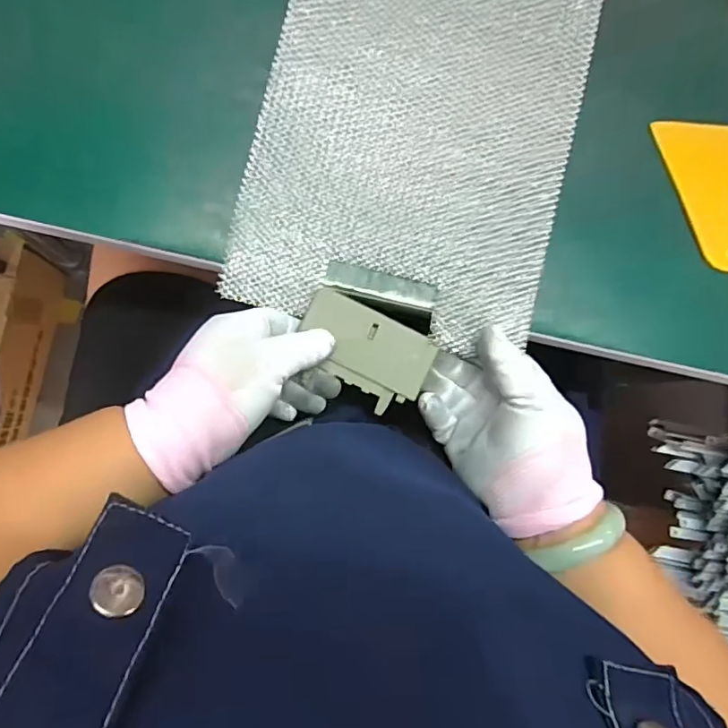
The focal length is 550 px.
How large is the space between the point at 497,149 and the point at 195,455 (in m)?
0.275

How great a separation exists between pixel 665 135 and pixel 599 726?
364 mm

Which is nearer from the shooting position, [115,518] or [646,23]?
[115,518]

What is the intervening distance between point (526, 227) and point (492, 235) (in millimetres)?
24

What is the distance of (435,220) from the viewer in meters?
0.368

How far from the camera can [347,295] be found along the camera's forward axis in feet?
1.166

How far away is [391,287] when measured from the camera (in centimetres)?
36.2

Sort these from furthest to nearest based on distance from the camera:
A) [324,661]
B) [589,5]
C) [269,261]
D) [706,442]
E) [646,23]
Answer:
[706,442] > [646,23] > [589,5] > [269,261] > [324,661]

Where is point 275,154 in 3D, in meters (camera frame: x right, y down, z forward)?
(-0.059, -0.132, 0.346)

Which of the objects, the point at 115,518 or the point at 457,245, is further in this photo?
the point at 457,245

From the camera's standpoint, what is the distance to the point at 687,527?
0.555m

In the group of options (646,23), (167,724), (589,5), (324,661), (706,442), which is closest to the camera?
(167,724)

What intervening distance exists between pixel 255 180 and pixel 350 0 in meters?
0.137

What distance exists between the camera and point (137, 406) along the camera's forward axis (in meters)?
0.286

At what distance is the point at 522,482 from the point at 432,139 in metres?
0.225

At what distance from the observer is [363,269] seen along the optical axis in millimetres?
359

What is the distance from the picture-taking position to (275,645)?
16.8 centimetres

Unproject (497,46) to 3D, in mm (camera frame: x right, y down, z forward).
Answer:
(85, -211, 383)

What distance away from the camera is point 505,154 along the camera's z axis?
37.7 cm

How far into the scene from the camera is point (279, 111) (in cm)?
34.7

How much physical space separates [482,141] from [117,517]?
0.327 metres

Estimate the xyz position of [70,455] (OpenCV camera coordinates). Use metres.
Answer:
(-0.150, 0.046, 0.262)

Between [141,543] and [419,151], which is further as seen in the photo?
[419,151]
